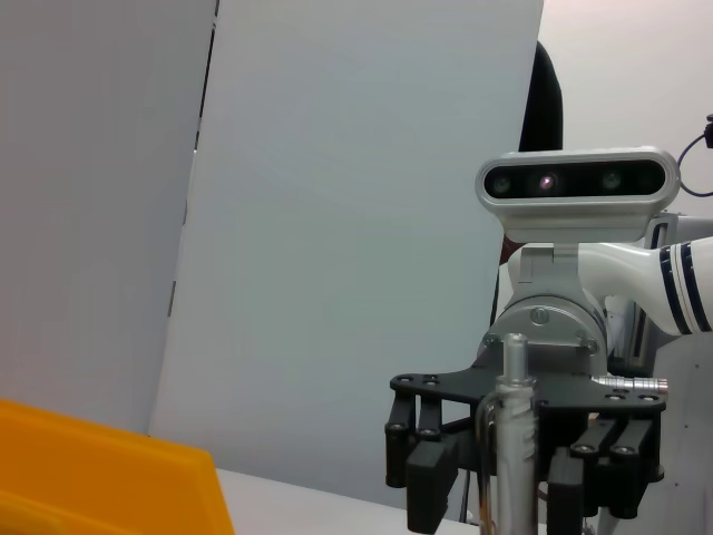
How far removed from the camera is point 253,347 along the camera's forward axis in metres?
0.820

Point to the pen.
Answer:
[511, 445]

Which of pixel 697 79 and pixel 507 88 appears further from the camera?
pixel 697 79

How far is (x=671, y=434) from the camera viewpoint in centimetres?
195.8

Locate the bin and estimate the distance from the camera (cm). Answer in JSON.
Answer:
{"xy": [100, 478], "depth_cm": 44.7}

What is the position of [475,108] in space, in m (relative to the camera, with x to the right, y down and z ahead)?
(0.152, -0.195, 0.821)

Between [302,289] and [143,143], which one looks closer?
[143,143]

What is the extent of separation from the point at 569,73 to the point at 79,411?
2.512 meters

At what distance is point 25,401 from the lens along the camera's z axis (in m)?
0.582

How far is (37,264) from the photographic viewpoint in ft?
1.855

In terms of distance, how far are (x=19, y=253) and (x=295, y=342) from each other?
0.354 meters

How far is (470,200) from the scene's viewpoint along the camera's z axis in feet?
2.689

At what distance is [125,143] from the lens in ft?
2.178

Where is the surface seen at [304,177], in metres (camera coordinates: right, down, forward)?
(-0.054, -0.111, 0.816)

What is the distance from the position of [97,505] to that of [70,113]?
0.321m

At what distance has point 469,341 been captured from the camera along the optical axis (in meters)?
0.825

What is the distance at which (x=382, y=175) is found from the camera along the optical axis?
32.18 inches

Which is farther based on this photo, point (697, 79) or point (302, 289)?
point (697, 79)

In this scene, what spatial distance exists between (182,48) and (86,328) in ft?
1.044
